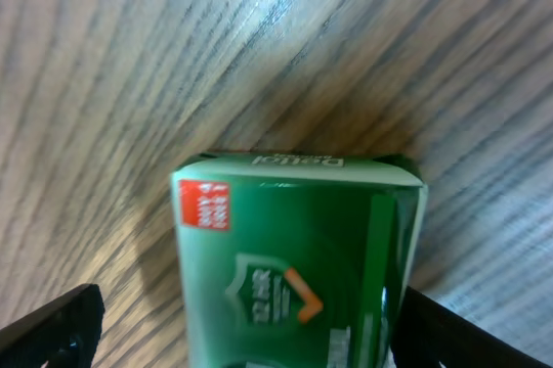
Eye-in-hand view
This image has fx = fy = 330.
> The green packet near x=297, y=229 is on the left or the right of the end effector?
right
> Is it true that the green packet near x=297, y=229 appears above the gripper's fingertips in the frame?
yes
